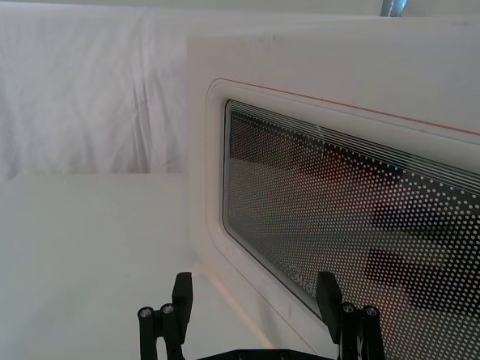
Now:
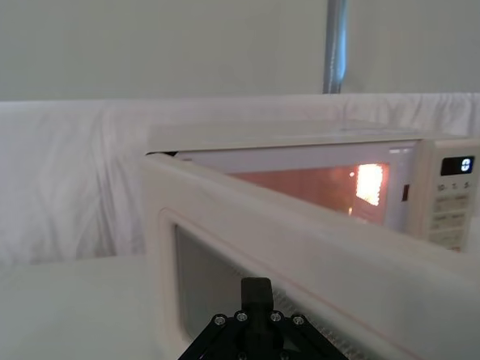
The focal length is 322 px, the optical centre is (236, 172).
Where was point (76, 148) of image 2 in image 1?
[114, 58]
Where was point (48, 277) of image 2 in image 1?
[85, 185]
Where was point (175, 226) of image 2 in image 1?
[226, 102]
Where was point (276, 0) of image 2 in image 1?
out of view
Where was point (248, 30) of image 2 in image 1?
out of view
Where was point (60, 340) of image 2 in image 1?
[96, 236]
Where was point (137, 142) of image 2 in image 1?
[177, 57]
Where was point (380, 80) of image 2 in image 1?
[449, 13]
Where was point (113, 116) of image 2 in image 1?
[153, 25]
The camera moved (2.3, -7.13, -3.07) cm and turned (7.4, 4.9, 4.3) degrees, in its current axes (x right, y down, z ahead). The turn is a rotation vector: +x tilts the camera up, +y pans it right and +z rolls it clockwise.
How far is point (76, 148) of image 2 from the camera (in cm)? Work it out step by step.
Match in image 1: (114, 58)
Lens distortion: small
Corrected for the turn = (114, 58) rotated by (-7.4, -4.9, -4.3) degrees = (80, 110)
Shift in y = 110 - 148 = -38 px
Pixels from centre = 110 - 172 = -62 px
Depth = (focal length · move down - pixels from centre · move ahead) / shift = (322 · (-7.13) - (-62) · (-3.07)) / (-38) = (-2295.86 - 190.34) / (-38) = -2486.2 / (-38) = 65.4 cm
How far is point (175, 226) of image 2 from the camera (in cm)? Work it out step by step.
Match in image 1: (226, 102)
Lens distortion: small
Corrected for the turn = (226, 102) rotated by (-7.4, -4.9, -4.3) degrees = (195, 146)
Shift in y = 146 - 226 = -80 px
Pixels from centre = 146 - 172 = -26 px
Depth = (focal length · move down - pixels from centre · move ahead) / shift = (322 · (-7.13) - (-26) · (-3.07)) / (-80) = (-2295.86 - 79.82) / (-80) = -2375.68 / (-80) = 29.7 cm
